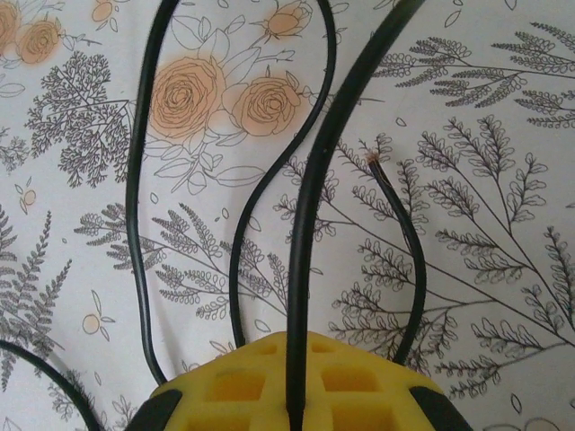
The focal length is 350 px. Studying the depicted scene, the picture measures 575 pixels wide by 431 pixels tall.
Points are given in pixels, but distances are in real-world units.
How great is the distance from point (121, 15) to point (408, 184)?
16.5cm

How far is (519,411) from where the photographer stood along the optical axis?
98 mm

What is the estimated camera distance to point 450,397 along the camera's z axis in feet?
0.338

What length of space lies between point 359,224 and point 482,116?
2.16 inches

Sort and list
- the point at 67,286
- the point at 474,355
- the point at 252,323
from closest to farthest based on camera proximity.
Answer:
the point at 474,355, the point at 252,323, the point at 67,286

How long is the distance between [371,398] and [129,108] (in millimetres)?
157

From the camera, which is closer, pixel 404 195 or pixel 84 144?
pixel 404 195

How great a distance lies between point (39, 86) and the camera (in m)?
0.183

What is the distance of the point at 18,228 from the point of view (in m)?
0.166

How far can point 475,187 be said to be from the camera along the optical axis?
11.3cm

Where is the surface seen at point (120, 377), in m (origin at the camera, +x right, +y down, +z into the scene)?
(-0.066, 0.063, 0.135)

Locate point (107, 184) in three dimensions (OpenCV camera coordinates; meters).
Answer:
(-0.082, -0.014, 0.156)

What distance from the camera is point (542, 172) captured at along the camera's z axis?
0.354 feet

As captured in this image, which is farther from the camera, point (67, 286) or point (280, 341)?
point (67, 286)

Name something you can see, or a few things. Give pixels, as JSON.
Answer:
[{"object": "loose black cable", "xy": [305, 216]}]

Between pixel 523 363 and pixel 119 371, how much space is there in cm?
14.0

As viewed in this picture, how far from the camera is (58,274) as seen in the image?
0.154 m

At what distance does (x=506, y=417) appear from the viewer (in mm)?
98
